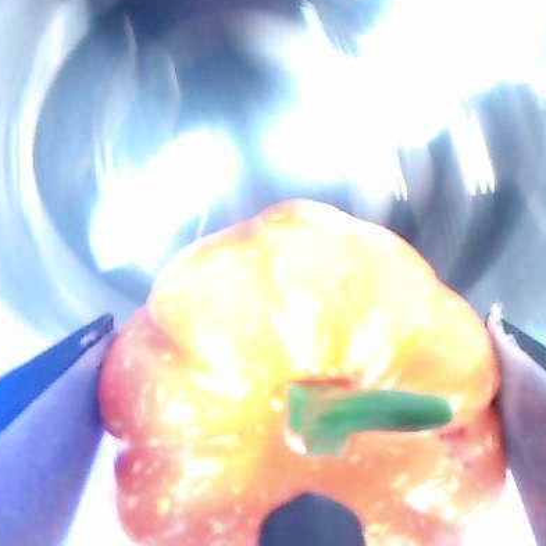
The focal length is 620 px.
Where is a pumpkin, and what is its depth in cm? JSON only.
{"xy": [303, 407], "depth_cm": 9.3}
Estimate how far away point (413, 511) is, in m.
0.097
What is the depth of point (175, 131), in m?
0.294
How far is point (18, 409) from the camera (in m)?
0.089
